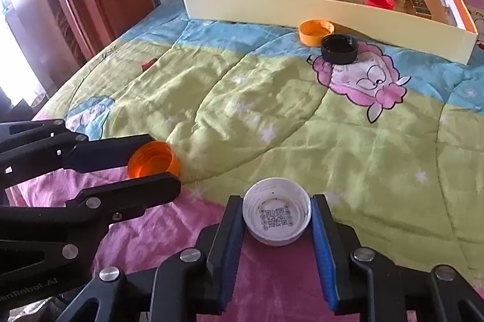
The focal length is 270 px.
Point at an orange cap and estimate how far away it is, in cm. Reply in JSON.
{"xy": [316, 31], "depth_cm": 23.2}
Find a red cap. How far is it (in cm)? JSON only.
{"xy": [379, 1], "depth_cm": 26.7}
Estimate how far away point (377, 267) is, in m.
0.071
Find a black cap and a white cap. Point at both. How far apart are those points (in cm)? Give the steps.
Black cap: at (338, 48), depth ~ 20.9 cm
White cap: at (276, 217), depth ~ 11.5 cm
Gap in the image plane ~ 11.6 cm
Depth gap = 20.9 - 11.5 = 9.4 cm
Total distance = sqrt(gap in the image plane**2 + depth gap**2) = sqrt(11.6**2 + 9.4**2) = 14.9 cm
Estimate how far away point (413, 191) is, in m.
0.130
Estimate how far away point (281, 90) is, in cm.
18.9
